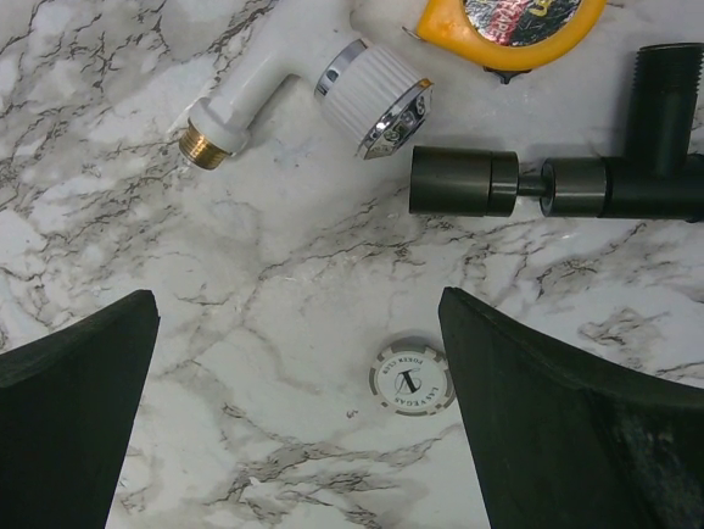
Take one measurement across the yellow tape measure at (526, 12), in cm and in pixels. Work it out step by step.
Real size ~ 5.9 cm
Edges: (424, 12), (601, 12)
Apparent size = 601 - 424 = 177 px
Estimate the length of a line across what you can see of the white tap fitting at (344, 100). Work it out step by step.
Real size ~ 7.2 cm
Edges: (252, 42), (407, 139)
Apparent size = sqrt((407 - 252)**2 + (139 - 42)**2) = 183 px
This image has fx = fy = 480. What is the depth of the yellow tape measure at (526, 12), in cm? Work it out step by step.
Depth = focal length * real size / apparent size = 480 * 5.9 / 177 = 16.0 cm
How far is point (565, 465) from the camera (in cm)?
7.6
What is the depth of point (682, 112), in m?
0.165
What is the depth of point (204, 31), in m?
0.209
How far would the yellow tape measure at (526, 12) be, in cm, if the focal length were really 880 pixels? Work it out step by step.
Depth = focal length * real size / apparent size = 880 * 5.9 / 177 = 29.3 cm
